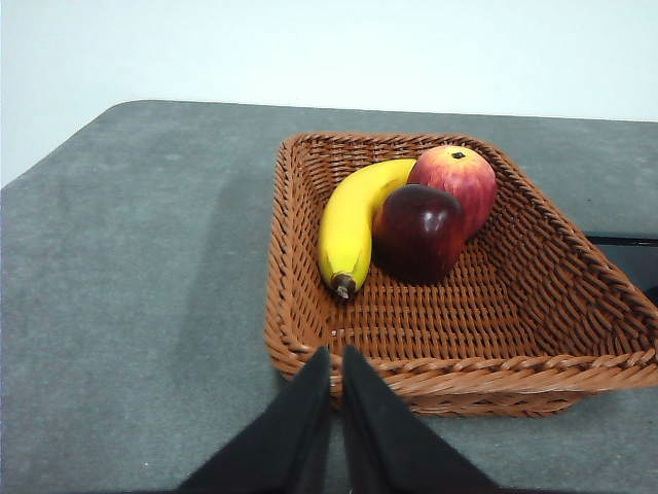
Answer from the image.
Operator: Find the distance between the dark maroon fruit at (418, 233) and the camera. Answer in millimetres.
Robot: 300 millimetres
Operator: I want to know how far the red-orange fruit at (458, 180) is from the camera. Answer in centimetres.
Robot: 33.9 centimetres
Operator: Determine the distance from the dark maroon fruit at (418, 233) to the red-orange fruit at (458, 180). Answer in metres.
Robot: 0.065 metres
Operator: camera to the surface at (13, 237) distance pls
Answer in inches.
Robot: 14.6 inches
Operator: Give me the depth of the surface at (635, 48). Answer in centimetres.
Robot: 67.5 centimetres
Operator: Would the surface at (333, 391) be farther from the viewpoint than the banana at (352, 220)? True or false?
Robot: False
